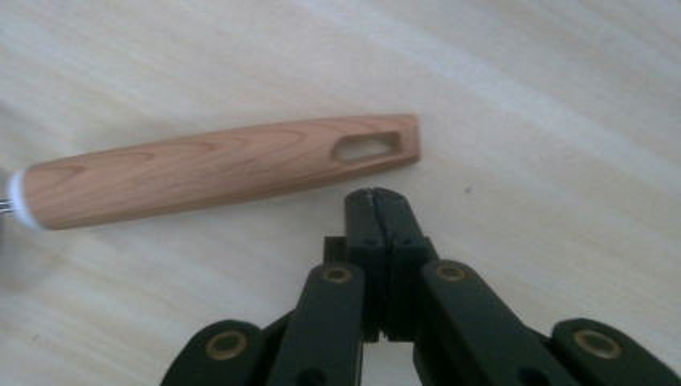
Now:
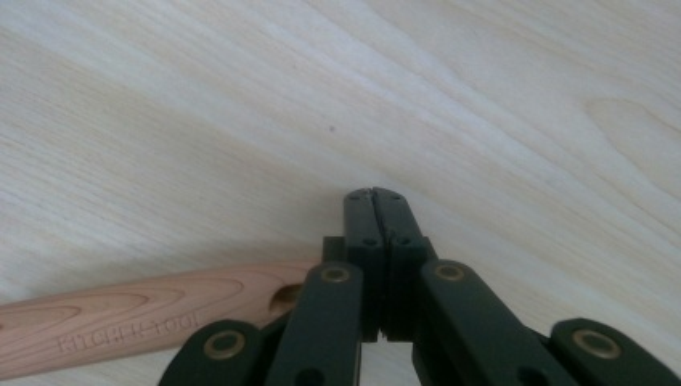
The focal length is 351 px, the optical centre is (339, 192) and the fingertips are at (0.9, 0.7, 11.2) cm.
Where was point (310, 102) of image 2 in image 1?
out of view
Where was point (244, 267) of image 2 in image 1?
[307, 122]
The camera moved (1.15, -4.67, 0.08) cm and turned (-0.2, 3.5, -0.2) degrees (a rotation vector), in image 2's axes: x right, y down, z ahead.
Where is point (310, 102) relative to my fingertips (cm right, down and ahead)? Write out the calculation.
Match in image 1: out of view, so can't triangulate
Estimated depth ≈ 12.0 cm
Right of the camera = (x − centre x) × depth ÷ focal length = (310 − 339) × 12.0 ÷ 351 = -1.0 cm
Down from the camera = (y − centre y) × depth ÷ focal length = (102 − 192) × 12.0 ÷ 351 = -3.1 cm
Offset = (right, down, depth) − fingertips = (-1.0, -3.1, 12.0) − (0.9, 0.7, 11.2) = (-1.9, -3.8, 0.8) cm
Between the fingers? no
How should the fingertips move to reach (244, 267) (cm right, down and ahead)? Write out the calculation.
Match in image 1: (307, 122)
Lens distortion: small
Without the rotation = (307, 122) rotated by (0.2, -3.5, 0.2) degrees = (285, 120)
Parallax in y = 120 − 267 = -147 px
Pixels from centre = 120 − 192 = -72 px
Depth = (focal length × move down − pixels from centre × move ahead) ÷ parallax = (351 × (-4.67) − (-72) × 0.08) ÷ (-147) = (-1639.17 − (-5.76)) ÷ (-147) = -1633.41 ÷ (-147) = 11.1 cm
Right of the camera = (x − centre x) × depth ÷ focal length = (244 − 339) × 11.1 ÷ 351 = -3.0 cm
Down from the camera = (y − centre y) × depth ÷ focal length = (267 − 192) × 11.1 ÷ 351 = 2.4 cm
Offset = (right, down, depth) − fingertips = (-3.0, 2.4, 11.1) − (0.9, 0.7, 11.2) = (-3.9, 1.7, -0.1) cm
Between the fingers? maybe
